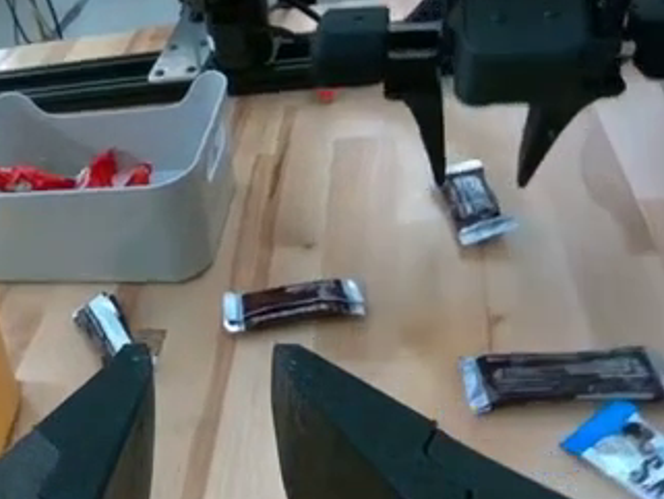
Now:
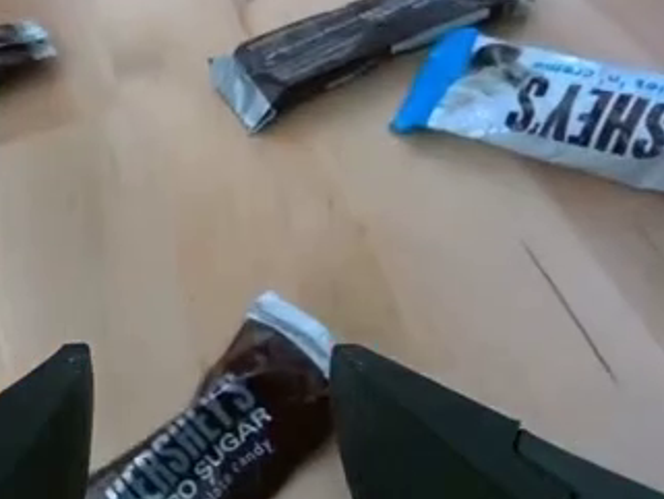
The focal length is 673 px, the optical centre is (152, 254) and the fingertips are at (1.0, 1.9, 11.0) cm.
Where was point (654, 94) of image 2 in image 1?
out of view
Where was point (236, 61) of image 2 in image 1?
[476, 365]
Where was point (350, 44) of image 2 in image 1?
[550, 385]
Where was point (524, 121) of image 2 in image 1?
[640, 479]
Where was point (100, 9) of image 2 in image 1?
[398, 291]
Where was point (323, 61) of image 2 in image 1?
[530, 389]
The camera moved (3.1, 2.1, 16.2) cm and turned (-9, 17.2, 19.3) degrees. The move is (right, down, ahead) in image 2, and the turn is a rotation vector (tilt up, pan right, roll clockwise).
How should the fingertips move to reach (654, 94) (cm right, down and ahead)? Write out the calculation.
In image 1: out of view, so can't triangulate
Depth: about 14.4 cm
Right of the camera: about 10.9 cm
Down from the camera: about -3.5 cm
Offset = (right, down, depth) - fingertips = (10.9, -3.5, 14.4) - (1.0, 1.9, 11.0) = (9.9, -5.4, 3.4) cm
Between the fingers? no
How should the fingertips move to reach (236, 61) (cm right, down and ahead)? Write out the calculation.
In image 1: (476, 365)
Lens distortion: small
Without the rotation = (476, 365) rotated by (9, -17.2, -19.3) degrees = (255, 184)
Parallax in y = 184 - 61 = 123 px
Pixels from centre = 184 - 254 = -70 px
Depth = (focal length * move down - pixels from centre * move ahead) / parallax = (673 * 2.1 - (-70) * 16.2) / 123 = (1413.3 - (-1134)) / 123 = 2547.3 / 123 = 20.7 cm
Right of the camera = (x - centre x) * depth / focal length = (236 - 152) * 20.7 / 673 = 2.6 cm
Down from the camera = (y - centre y) * depth / focal length = (61 - 254) * 20.7 / 673 = -5.9 cm
Offset = (right, down, depth) - fingertips = (2.6, -5.9, 20.7) - (1.0, 1.9, 11.0) = (1.6, -7.8, 9.7) cm
Between the fingers? no
